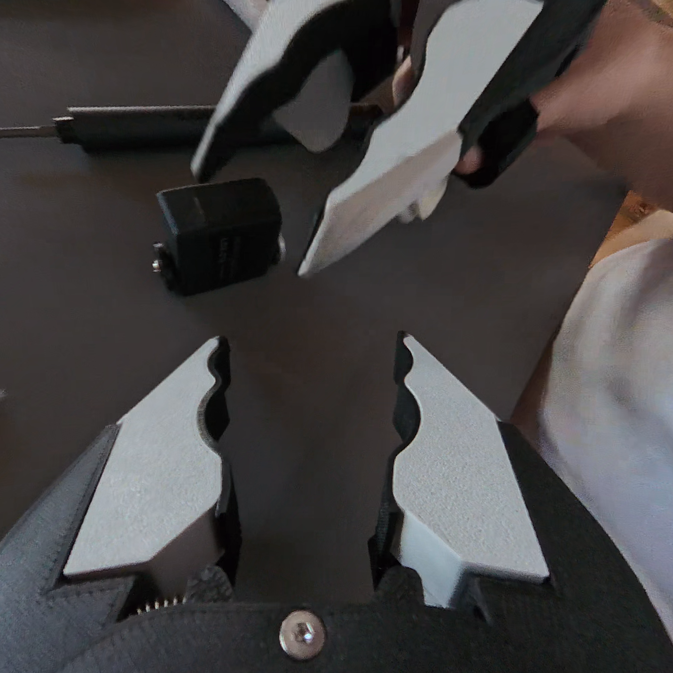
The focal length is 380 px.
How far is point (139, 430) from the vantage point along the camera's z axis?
85 millimetres

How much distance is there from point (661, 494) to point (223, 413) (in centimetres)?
17.2

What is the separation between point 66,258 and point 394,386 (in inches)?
5.84

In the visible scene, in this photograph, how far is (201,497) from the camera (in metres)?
0.069

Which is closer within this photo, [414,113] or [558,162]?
[414,113]

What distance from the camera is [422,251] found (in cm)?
21.4

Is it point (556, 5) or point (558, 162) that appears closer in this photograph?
point (556, 5)

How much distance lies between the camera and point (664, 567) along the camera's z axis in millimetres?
146

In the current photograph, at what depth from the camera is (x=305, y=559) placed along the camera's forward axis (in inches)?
5.28

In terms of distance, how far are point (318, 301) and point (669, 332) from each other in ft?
0.516

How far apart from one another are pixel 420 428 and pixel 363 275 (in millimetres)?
119

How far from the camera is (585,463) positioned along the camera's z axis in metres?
0.178

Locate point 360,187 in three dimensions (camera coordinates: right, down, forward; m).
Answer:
(0.007, -0.046, 0.125)

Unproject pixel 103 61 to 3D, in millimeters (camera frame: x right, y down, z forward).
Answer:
(-117, -135, 195)

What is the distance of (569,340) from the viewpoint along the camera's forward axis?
0.709ft

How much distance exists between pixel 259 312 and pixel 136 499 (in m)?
0.109

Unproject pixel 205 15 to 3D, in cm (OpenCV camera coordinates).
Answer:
(-7.6, -18.2, 23.1)

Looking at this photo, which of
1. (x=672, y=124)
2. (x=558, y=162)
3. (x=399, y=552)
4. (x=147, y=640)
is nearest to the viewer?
(x=147, y=640)

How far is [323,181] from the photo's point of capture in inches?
8.31

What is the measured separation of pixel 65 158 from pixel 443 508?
203mm

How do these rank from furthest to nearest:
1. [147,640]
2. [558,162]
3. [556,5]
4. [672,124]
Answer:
[558,162]
[672,124]
[556,5]
[147,640]

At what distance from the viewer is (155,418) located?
8.9 centimetres

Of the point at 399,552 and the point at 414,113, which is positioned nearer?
the point at 399,552
